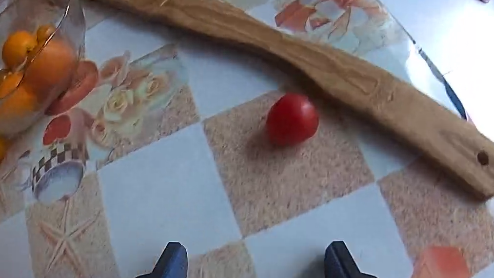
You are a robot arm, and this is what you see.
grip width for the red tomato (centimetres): 2.5
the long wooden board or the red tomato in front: red tomato
